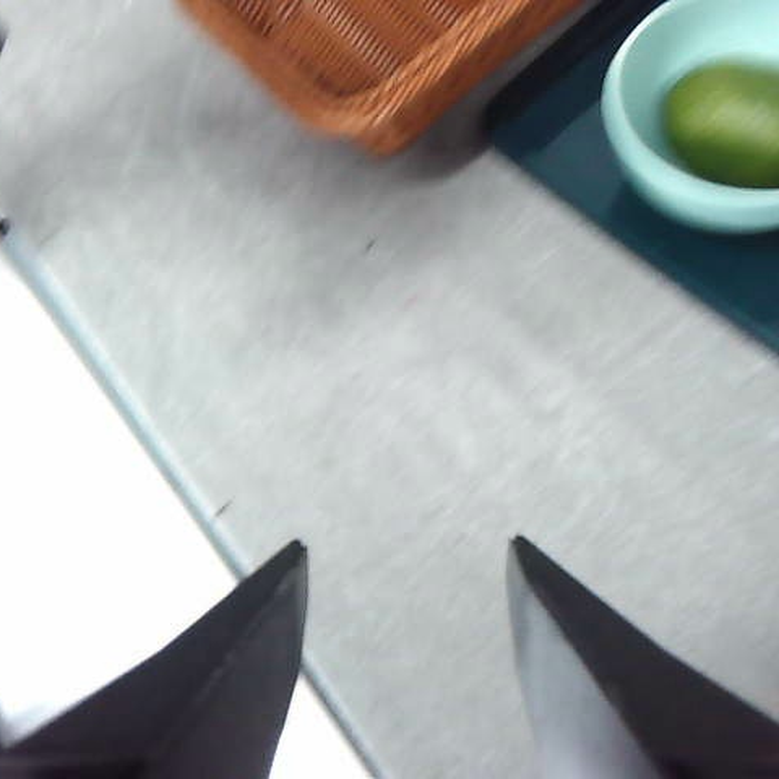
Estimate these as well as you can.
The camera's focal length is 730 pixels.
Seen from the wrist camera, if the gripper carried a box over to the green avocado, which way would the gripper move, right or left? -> right
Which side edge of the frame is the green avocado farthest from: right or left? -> left
